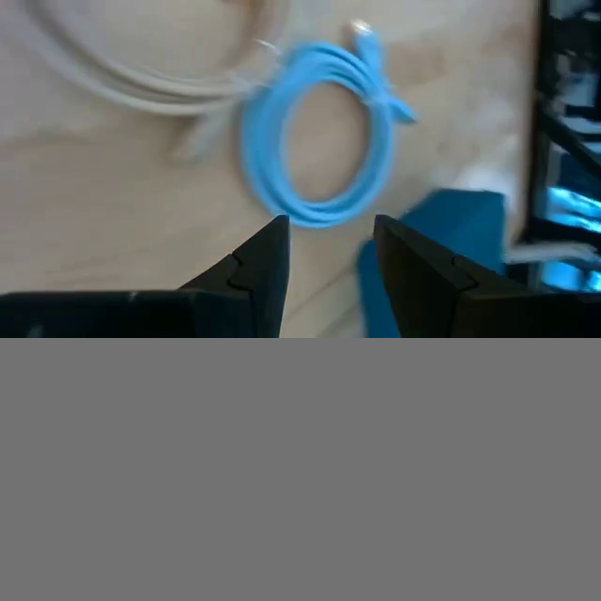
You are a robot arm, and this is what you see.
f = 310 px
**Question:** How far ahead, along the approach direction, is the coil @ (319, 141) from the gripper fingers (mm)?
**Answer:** 151 mm along the approach axis.

